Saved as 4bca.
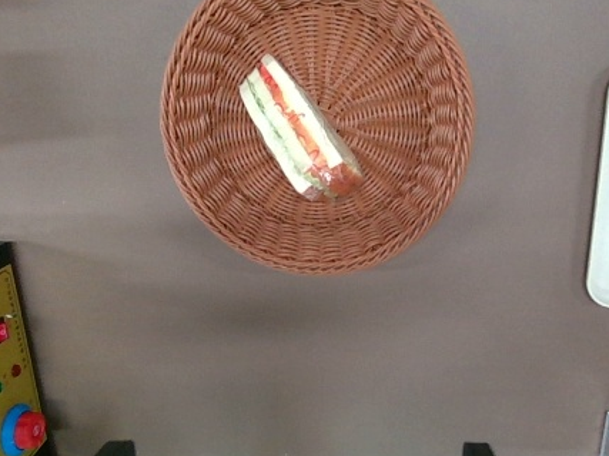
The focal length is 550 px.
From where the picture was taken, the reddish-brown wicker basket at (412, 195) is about 56 cm away.
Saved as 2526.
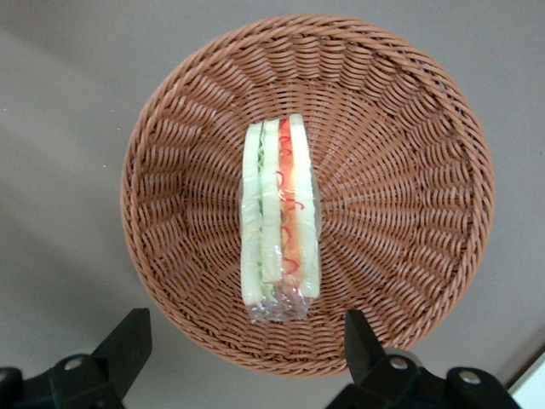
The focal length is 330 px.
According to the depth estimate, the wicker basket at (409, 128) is 28 cm from the camera.
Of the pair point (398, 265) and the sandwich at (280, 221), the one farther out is point (398, 265).
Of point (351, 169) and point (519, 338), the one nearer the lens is point (351, 169).
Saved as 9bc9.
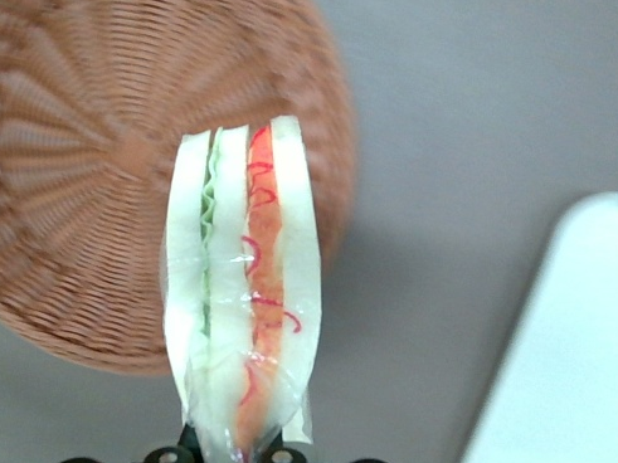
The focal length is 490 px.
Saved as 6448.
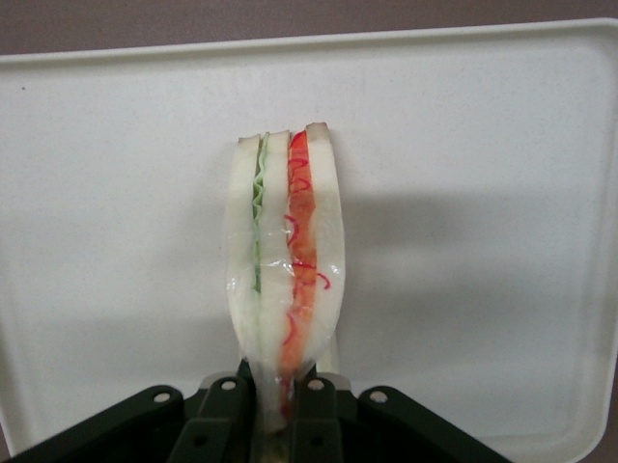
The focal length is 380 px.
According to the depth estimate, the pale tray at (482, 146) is 21 cm from the camera.
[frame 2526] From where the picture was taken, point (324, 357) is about 29 cm away.
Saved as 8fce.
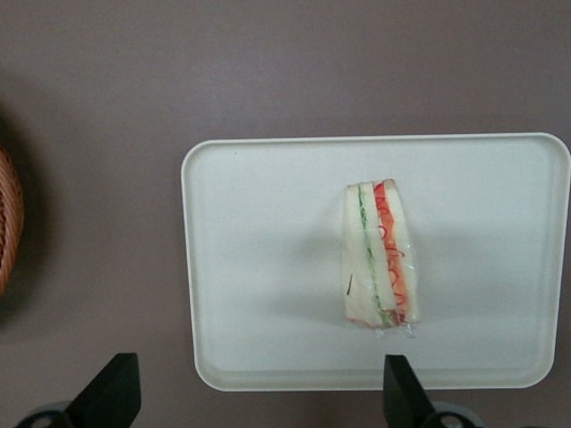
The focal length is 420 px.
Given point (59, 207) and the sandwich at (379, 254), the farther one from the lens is point (59, 207).
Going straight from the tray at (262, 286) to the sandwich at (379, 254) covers 14 cm.
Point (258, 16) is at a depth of 40 cm.
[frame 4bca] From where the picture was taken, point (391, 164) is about 57 cm away.
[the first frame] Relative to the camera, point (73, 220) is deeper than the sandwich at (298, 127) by 14 cm.
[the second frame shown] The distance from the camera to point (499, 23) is 28 cm.
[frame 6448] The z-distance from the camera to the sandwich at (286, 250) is 15 cm.
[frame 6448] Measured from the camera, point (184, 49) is 19 cm away.
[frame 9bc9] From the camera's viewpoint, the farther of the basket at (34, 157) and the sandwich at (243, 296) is the basket.
